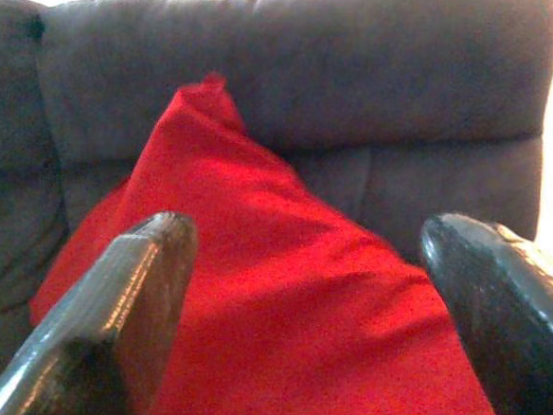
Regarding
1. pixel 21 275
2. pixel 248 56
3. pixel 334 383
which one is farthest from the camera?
pixel 21 275

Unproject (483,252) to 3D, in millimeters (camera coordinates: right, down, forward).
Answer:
(40, 9, 73)

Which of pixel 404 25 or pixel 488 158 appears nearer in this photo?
pixel 404 25

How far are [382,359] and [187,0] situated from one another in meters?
0.46

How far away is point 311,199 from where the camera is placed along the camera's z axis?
0.44m

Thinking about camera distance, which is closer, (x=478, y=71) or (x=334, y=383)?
(x=334, y=383)

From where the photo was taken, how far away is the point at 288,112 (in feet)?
1.53

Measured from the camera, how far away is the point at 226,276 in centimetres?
39.3

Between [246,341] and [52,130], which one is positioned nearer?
[246,341]

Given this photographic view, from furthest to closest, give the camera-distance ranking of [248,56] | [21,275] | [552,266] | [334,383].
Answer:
[21,275]
[248,56]
[334,383]
[552,266]

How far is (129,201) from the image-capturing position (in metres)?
0.41

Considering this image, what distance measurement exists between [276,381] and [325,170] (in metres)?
0.26

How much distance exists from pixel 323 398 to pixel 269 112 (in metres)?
0.32

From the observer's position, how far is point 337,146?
1.648ft

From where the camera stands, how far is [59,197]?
20.15 inches

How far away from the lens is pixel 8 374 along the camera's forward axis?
0.181 ft

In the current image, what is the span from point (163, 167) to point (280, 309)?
0.19 meters

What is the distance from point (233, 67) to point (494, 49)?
12.73 inches

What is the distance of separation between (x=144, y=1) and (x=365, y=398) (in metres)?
0.51

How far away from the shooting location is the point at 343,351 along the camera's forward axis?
0.38 metres

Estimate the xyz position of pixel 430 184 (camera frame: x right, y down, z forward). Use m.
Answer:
(0.204, -0.030, 0.501)

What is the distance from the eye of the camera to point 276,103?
0.46m

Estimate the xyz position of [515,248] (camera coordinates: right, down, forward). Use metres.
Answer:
(0.045, 0.008, 0.071)
